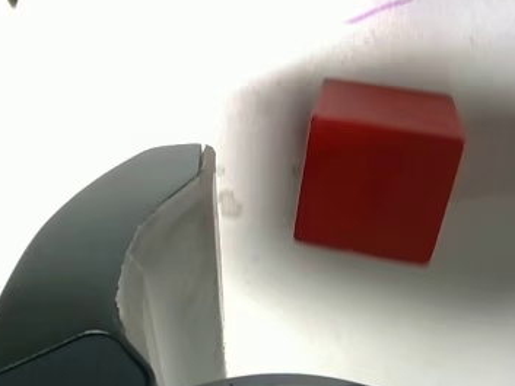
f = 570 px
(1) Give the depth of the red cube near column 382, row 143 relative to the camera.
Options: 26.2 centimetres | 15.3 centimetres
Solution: 15.3 centimetres
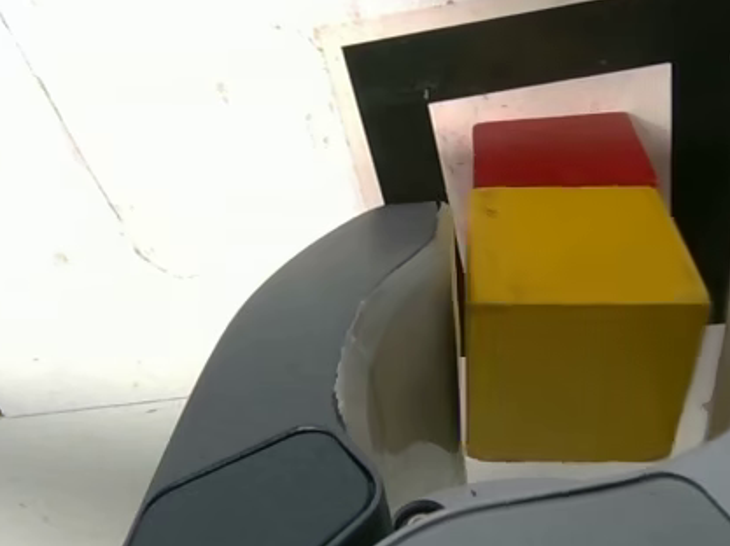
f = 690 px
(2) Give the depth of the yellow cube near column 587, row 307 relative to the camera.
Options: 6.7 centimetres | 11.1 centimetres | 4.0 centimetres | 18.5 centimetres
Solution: 11.1 centimetres
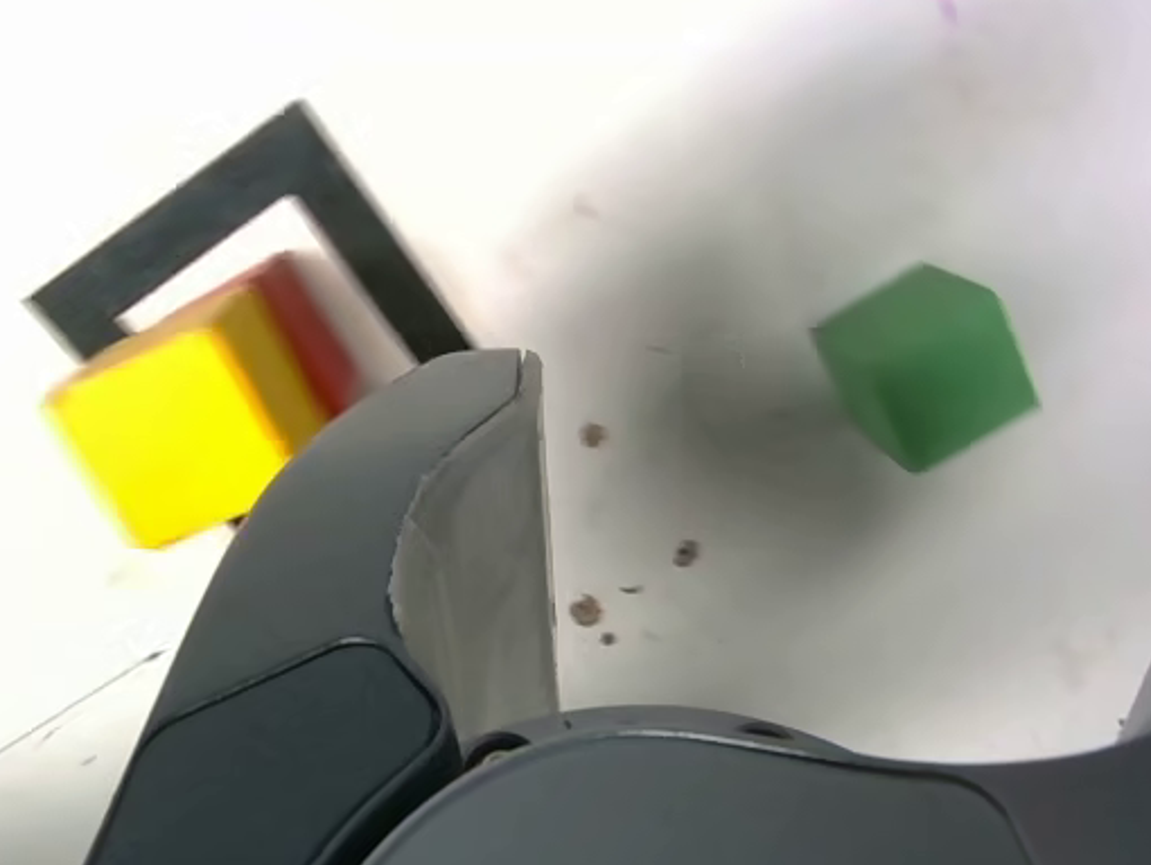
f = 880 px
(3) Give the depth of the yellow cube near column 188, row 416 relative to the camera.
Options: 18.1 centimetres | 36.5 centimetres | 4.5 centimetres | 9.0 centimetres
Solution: 18.1 centimetres
